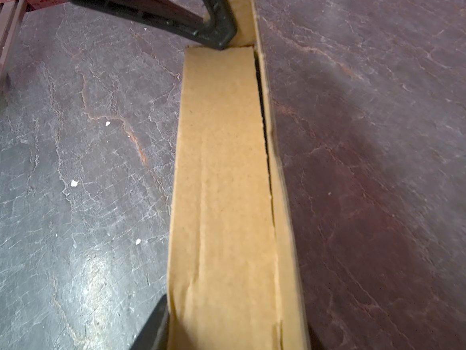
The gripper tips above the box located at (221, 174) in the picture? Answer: No.
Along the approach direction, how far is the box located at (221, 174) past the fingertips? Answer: 3.2cm.
